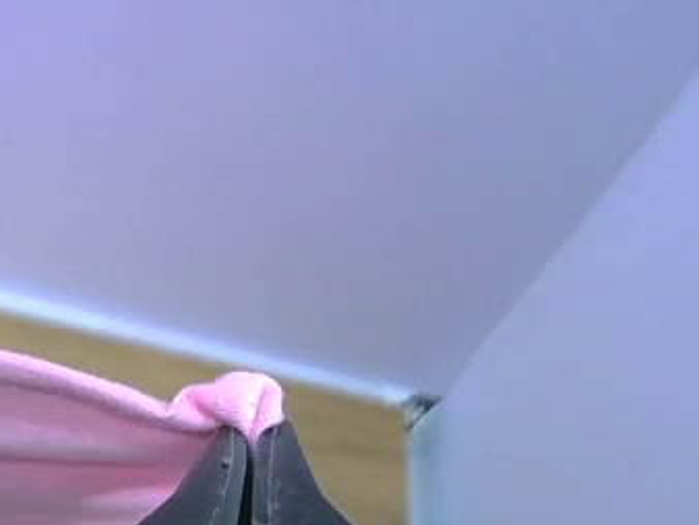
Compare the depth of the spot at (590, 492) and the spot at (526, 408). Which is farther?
the spot at (526, 408)

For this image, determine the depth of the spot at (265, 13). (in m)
0.517 m

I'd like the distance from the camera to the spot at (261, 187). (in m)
0.617 m

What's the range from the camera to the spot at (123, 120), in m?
0.570 m

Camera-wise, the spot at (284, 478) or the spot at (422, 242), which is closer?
the spot at (284, 478)

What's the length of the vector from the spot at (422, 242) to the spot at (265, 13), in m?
0.228 m

